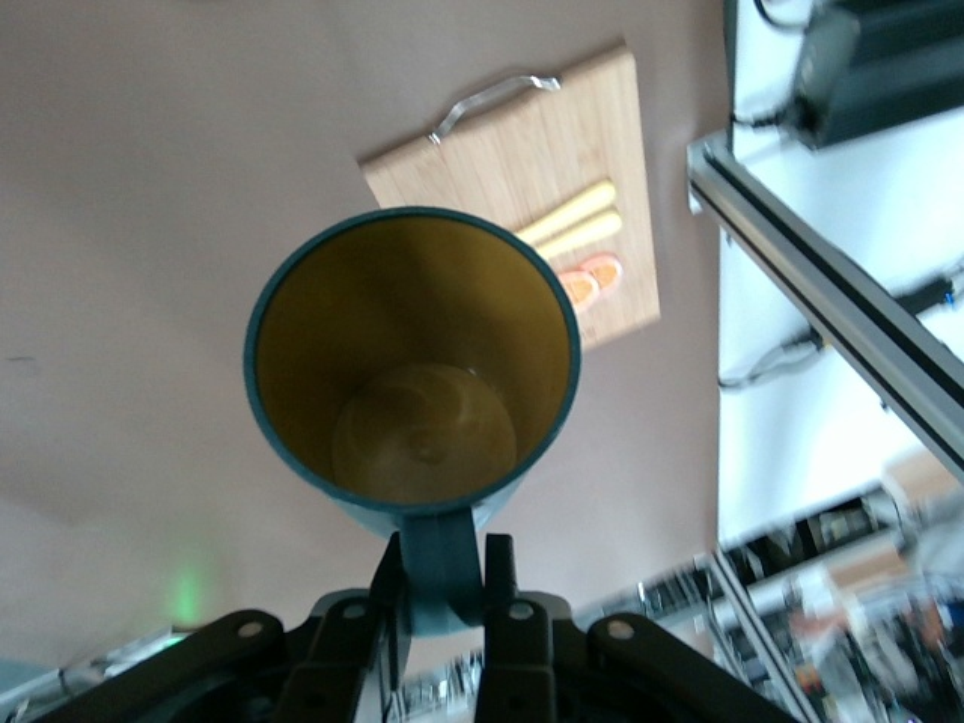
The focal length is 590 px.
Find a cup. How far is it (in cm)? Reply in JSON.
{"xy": [411, 362], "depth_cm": 19.0}
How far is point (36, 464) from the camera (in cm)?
62.0
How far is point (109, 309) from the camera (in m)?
0.51
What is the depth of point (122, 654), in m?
0.98
